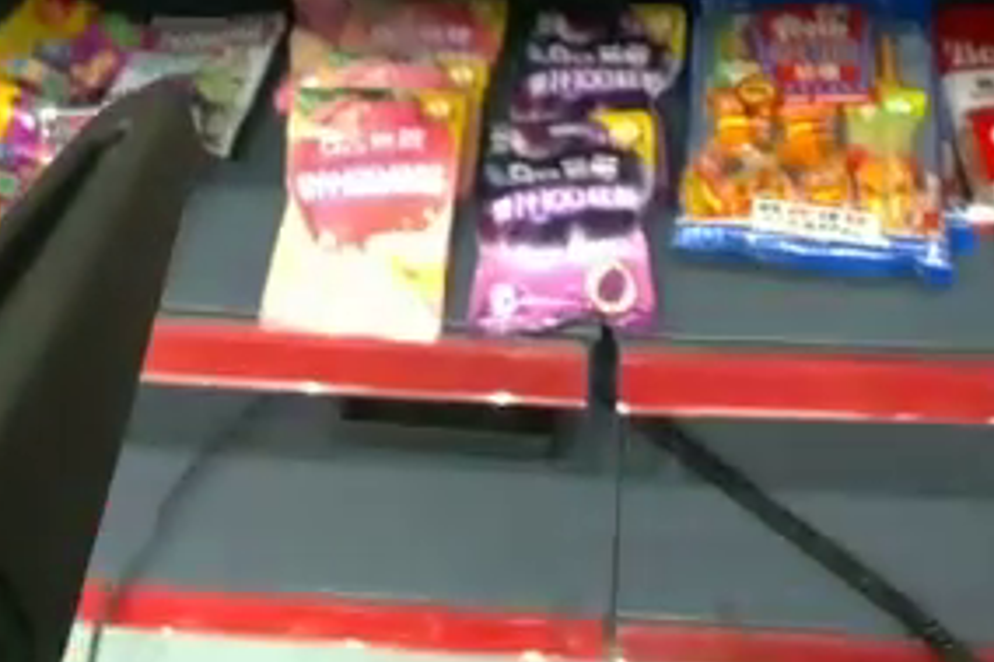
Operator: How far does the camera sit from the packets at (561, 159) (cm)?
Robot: 72.0 cm
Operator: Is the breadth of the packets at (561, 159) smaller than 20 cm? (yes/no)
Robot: Yes
